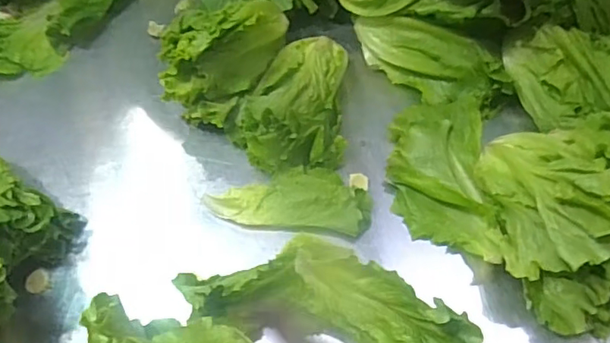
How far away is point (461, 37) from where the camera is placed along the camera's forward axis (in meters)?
0.58

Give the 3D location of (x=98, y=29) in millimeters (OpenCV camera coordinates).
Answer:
(-257, -176, 691)

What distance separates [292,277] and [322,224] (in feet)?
0.19

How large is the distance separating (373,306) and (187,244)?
0.24 m

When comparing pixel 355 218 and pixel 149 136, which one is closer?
pixel 355 218

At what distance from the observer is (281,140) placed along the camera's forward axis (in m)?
0.52

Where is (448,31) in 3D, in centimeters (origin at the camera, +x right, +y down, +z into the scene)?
(14.8, -14.5, 57.8)

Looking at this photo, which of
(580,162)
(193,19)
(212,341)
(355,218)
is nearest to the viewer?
(212,341)

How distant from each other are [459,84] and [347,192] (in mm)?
174

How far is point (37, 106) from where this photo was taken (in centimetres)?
62.4

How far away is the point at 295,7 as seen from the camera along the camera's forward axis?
0.64m

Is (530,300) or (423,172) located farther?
(423,172)

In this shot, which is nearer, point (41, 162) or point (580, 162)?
point (580, 162)

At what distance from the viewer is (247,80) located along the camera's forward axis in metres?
0.59

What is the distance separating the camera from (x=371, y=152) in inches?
22.40

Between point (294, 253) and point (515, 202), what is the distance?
188 millimetres

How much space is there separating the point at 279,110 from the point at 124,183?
0.631ft

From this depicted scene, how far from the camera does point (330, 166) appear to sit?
55.3 centimetres

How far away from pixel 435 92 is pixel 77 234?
38.7cm

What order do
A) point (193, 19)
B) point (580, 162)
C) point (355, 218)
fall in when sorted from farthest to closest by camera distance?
point (193, 19) > point (355, 218) > point (580, 162)

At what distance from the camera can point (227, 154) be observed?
0.57m

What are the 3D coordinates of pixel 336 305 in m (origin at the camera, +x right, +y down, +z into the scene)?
(0.026, 0.111, 0.463)

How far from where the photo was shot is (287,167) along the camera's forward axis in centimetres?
54.1
